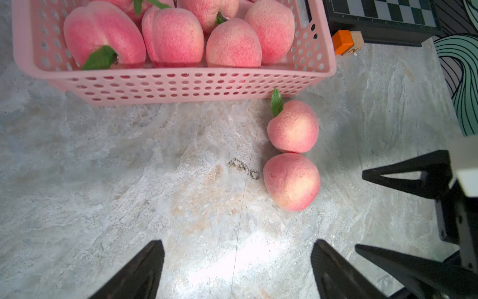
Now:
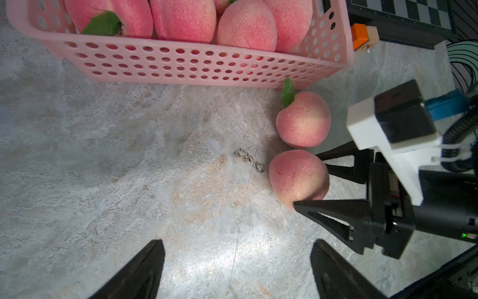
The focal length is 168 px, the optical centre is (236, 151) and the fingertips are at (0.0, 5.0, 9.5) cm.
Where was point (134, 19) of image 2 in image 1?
[128, 50]
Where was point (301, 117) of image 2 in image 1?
[289, 126]
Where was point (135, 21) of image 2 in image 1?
[129, 51]
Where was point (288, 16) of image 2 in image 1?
[271, 32]
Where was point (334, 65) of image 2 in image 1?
[317, 75]
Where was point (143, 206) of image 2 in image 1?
[144, 220]
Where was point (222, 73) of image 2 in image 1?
[213, 89]
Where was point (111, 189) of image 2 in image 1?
[114, 206]
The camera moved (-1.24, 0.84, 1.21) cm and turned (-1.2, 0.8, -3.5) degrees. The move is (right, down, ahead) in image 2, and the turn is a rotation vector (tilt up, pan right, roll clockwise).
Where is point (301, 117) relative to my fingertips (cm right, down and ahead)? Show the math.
Match in image 1: (289, 126)
Lens distortion: small
With the camera's turn undone = (289, 126) rotated by (1.2, -0.8, 3.5) degrees = (288, 126)
Disparity in x = 288 − 301 = -13 px
Pixels from centre = 288 − 236 = 52 px
Depth = (focal length × move right − pixels from centre × move ahead) / disparity = (168 × (-1.24) − 52 × 1.21) / (-13) = (-208.32 − 62.92) / (-13) = -271.24 / (-13) = 20.9 cm
Right of the camera ≈ 8.1 cm
Down from the camera ≈ -4.0 cm
From the fingertips = (right, down, depth) − fingertips = (8.1, -4.0, 20.9) − (0.0, 5.0, 9.5) = (8.1, -9.0, 11.4) cm
Between the fingers? no
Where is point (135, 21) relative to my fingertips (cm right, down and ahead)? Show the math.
Match in image 1: (129, 51)
Lens distortion: small, but non-square pixels can throw off triangulation
Estimated depth ≈ 16.7 cm
Right of the camera ≈ -10.0 cm
Down from the camera ≈ -12.2 cm
From the fingertips = (right, down, depth) − fingertips = (-10.0, -12.2, 16.7) − (0.0, 5.0, 9.5) = (-10.0, -17.2, 7.2) cm
Between the fingers? no
